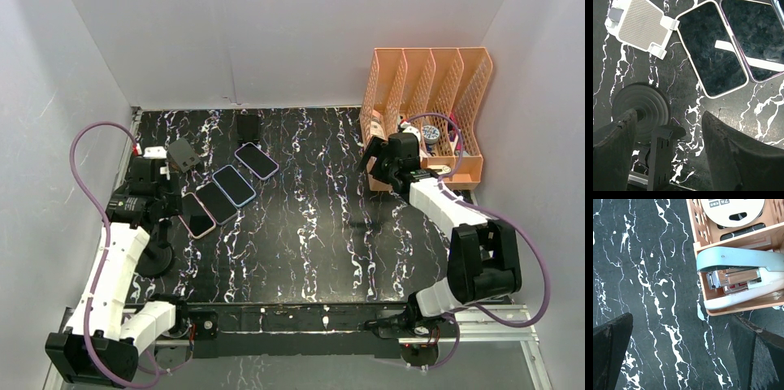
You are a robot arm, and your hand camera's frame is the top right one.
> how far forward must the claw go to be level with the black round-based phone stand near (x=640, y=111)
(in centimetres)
The black round-based phone stand near (x=640, y=111): 10.4 centimetres.
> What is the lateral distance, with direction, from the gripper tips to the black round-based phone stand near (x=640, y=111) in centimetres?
5.4 centimetres left, more or less.
